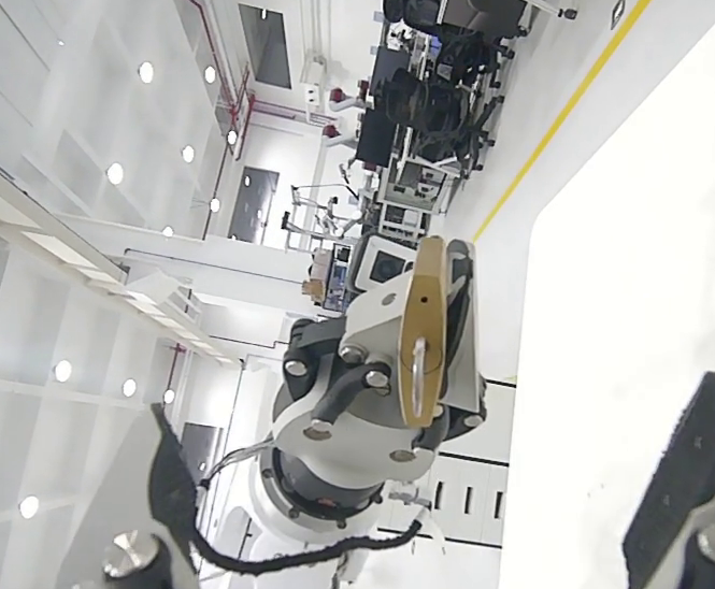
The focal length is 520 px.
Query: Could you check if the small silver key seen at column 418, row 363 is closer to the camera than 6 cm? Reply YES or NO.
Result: NO
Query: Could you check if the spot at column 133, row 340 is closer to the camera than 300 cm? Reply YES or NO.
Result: NO
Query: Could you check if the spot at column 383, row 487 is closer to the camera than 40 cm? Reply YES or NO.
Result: YES
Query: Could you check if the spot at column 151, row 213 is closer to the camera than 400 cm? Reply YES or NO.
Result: NO
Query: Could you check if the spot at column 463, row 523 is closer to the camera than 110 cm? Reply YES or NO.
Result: NO
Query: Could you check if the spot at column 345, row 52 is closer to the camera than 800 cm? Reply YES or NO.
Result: YES
